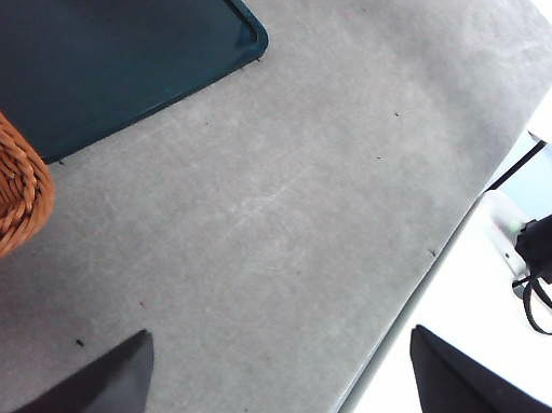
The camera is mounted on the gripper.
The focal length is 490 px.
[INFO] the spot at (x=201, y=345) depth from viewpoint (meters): 0.32
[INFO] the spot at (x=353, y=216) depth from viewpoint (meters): 0.44
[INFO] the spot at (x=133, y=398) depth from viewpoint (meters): 0.11
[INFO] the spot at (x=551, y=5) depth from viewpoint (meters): 0.90
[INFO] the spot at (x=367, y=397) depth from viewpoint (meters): 0.36
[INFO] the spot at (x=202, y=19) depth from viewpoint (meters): 0.45
